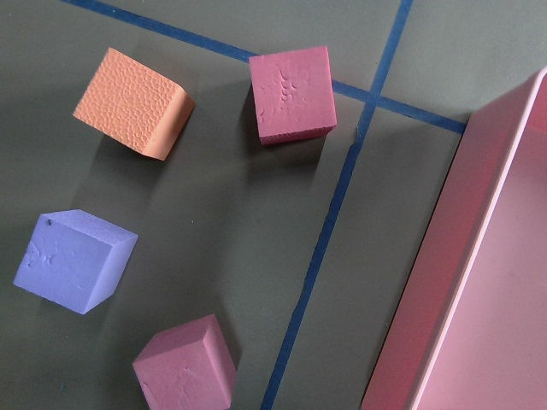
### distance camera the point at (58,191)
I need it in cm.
36.0 cm

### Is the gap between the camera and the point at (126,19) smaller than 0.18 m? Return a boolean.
false

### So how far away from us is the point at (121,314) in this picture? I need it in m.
0.365 m

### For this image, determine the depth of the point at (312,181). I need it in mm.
359 mm

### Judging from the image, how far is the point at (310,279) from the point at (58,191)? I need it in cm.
24.4 cm

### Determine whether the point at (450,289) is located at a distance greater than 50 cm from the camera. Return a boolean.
false

